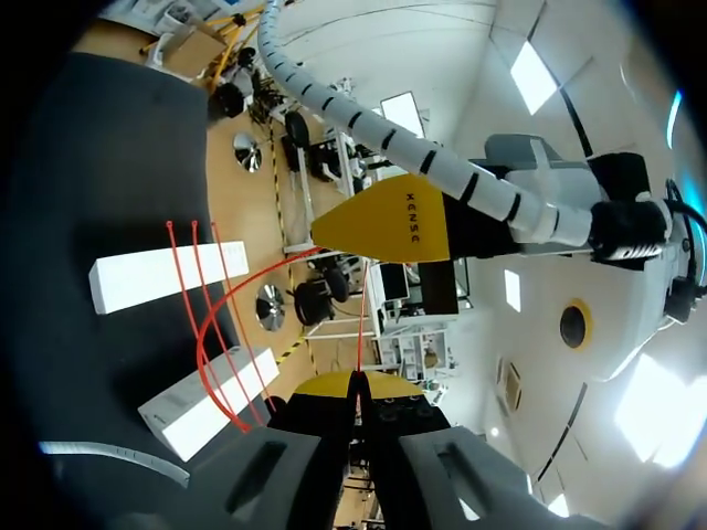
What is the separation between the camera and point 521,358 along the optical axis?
271.1 cm

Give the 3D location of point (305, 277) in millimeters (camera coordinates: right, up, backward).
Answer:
(-557, -81, -2372)

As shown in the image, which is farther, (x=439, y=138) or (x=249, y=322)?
(x=439, y=138)

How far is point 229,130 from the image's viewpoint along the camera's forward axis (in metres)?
1.40

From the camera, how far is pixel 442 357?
440.6 centimetres

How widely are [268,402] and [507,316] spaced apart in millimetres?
3898

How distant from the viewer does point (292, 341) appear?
1955 mm

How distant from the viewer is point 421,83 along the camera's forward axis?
2484 millimetres

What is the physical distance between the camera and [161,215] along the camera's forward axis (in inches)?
12.00

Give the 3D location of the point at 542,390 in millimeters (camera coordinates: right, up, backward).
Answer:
(2296, -1506, -1933)

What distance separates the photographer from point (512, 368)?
10.117 feet

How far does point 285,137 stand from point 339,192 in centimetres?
178.2

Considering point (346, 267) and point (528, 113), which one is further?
point (346, 267)

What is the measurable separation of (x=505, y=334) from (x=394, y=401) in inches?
174.19

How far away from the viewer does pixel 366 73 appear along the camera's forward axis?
2161 millimetres

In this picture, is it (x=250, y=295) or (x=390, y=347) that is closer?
(x=250, y=295)

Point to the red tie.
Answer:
(200, 341)

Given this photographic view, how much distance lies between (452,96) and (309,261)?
3.50m
